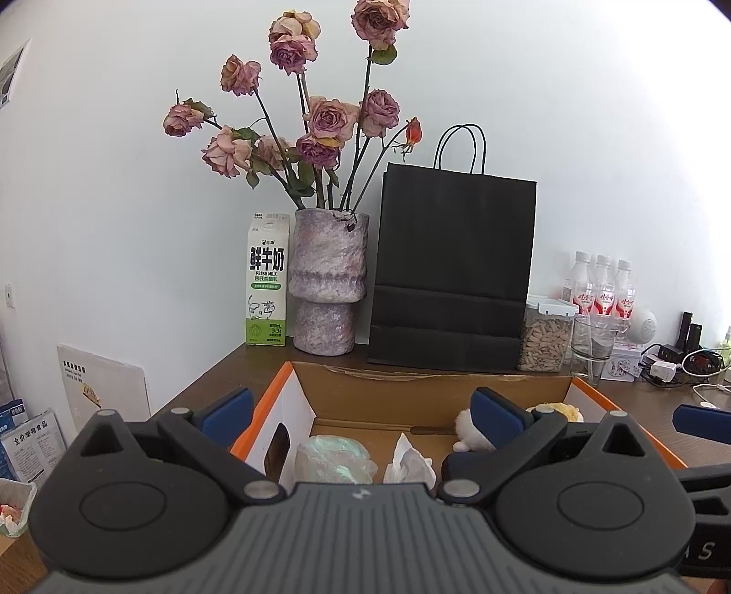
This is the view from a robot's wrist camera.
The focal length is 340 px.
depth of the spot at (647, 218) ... 567 millimeters
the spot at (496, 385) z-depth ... 344 millimeters
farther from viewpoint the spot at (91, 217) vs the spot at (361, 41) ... the spot at (91, 217)
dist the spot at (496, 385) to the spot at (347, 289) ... 286 millimeters
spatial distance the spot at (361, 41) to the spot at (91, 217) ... 802 millimeters
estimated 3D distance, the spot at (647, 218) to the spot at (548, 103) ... 351 millimeters
